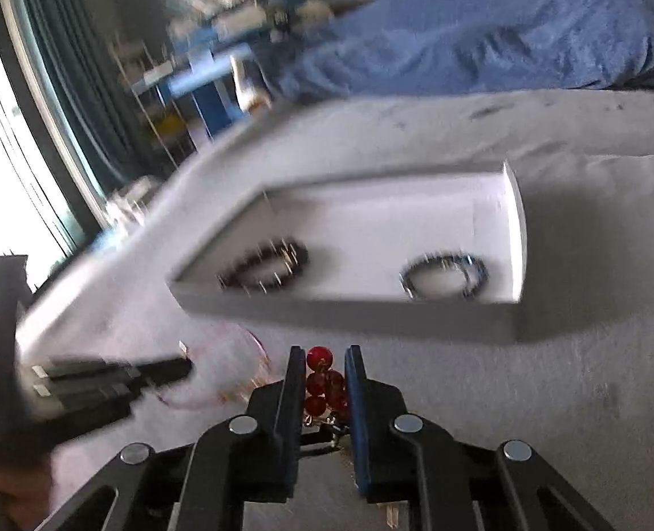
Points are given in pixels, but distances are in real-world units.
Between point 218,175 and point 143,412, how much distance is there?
0.524 m

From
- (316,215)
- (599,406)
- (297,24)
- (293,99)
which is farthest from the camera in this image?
(297,24)

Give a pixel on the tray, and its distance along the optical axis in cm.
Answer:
(354,307), 21.6 cm

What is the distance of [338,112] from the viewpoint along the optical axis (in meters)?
0.818

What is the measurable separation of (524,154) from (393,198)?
0.633ft

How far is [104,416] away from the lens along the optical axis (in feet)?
0.441

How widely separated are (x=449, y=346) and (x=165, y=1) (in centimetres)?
236.1

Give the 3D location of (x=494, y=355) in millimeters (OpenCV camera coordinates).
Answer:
(99, 53, 186)

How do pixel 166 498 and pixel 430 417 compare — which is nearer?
pixel 166 498

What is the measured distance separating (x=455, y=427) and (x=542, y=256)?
154 mm

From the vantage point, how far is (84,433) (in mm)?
124

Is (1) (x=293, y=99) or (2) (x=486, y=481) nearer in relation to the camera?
(2) (x=486, y=481)

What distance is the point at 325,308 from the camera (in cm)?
22.8

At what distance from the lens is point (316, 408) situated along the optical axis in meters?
0.104

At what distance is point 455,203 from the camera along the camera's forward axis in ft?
1.053

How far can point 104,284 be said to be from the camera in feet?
1.397

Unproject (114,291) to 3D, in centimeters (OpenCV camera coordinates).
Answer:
(-28.2, 3.3, 40.5)

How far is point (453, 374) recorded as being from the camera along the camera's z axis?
0.186 metres
